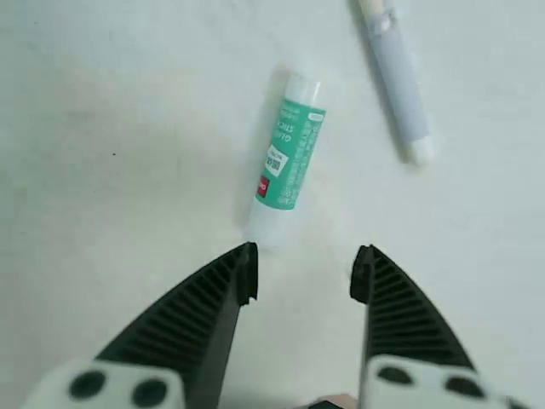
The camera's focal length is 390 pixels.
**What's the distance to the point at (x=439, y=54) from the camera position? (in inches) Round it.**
6

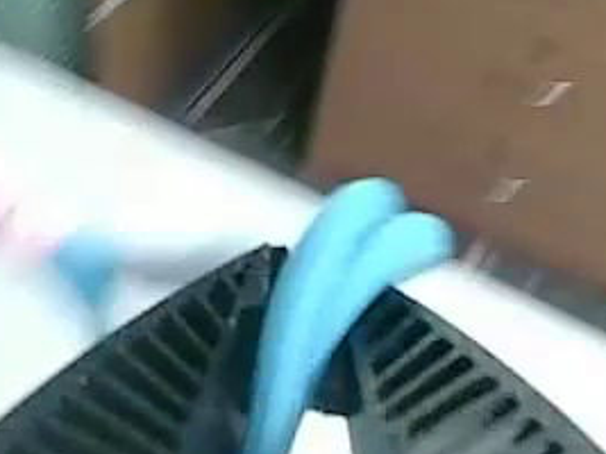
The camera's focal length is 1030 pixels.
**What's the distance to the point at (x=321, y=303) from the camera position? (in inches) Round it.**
5

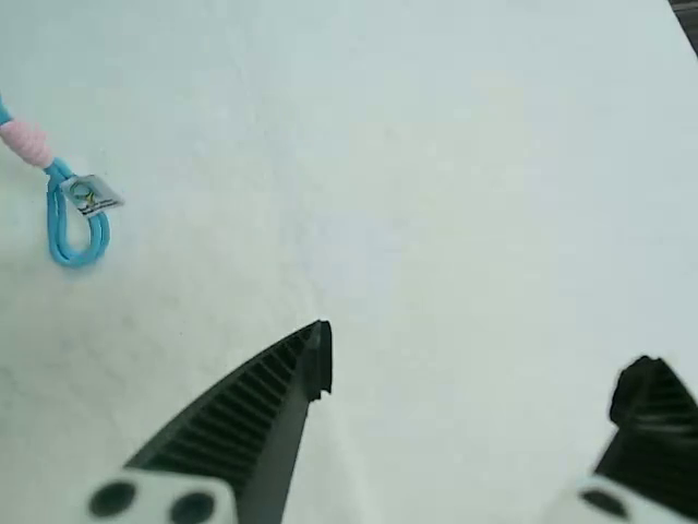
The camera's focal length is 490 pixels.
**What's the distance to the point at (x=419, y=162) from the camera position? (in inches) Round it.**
14

